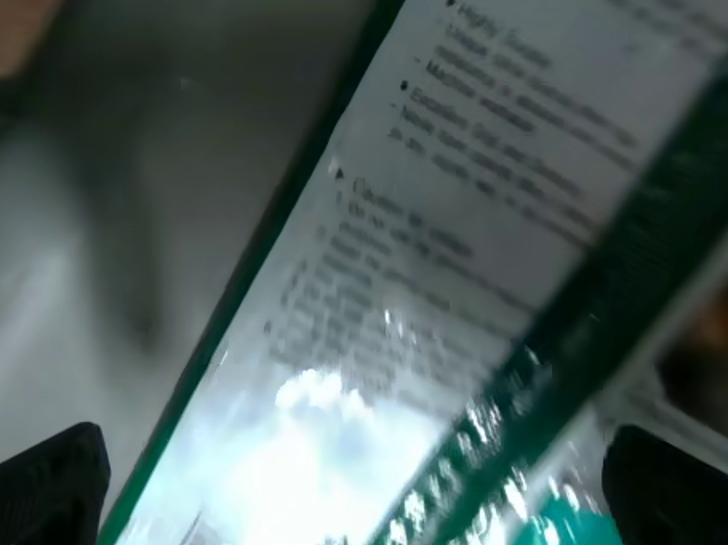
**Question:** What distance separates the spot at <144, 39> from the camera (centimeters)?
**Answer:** 9

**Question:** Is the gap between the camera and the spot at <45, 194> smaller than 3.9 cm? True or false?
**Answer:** false

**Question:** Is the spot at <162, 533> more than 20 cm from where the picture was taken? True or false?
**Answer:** false

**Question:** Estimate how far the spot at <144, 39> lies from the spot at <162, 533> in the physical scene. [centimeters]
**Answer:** 10

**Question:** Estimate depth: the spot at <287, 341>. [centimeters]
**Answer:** 10

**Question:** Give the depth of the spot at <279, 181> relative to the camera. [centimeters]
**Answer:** 10

